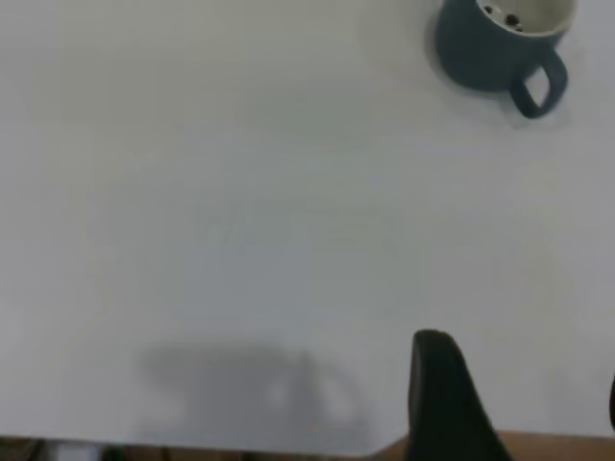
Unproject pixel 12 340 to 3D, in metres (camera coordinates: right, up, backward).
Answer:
(-0.214, -0.073, -0.422)

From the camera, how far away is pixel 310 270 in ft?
1.490

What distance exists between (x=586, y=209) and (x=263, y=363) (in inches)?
11.44

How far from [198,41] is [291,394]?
29.2 cm

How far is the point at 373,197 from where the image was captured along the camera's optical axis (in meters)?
0.472

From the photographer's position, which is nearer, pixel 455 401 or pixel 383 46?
pixel 455 401

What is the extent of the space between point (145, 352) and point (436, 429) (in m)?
0.374

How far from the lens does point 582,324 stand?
467 millimetres

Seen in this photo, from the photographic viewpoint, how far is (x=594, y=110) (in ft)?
1.671

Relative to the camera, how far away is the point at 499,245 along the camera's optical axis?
0.474 meters

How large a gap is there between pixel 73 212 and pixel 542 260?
0.367m

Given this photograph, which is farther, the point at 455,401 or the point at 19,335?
the point at 19,335

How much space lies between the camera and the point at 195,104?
1.557ft

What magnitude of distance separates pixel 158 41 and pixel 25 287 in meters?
0.219

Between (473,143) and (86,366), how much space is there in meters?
0.347

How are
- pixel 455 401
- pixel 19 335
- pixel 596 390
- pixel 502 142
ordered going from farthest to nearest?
pixel 502 142 → pixel 596 390 → pixel 19 335 → pixel 455 401

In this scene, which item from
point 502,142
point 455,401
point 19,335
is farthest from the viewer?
point 502,142

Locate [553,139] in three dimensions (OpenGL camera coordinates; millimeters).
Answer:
(201, 82, -499)

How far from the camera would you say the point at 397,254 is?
0.464 meters

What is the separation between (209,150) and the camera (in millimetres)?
467

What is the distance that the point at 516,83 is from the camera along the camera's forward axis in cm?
48.3

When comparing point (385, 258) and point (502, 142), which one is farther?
point (502, 142)

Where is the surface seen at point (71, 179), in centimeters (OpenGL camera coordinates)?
(-18.4, 4.4, -45.1)
